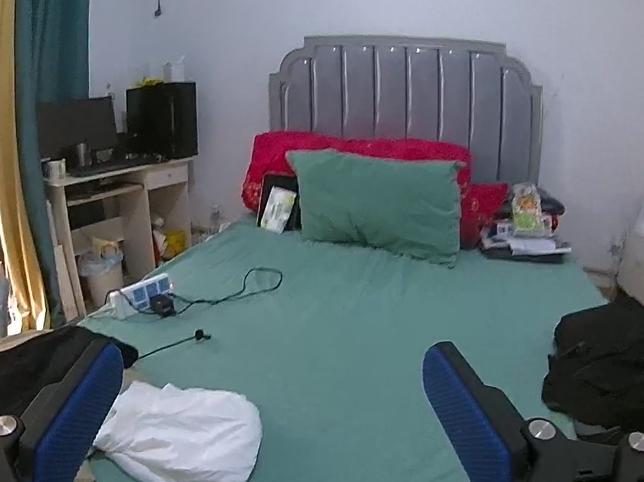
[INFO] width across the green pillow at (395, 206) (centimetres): 32
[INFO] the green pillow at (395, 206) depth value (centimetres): 134
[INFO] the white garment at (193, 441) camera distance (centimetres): 52
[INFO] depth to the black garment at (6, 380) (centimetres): 53
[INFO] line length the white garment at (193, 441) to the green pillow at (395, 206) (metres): 1.07
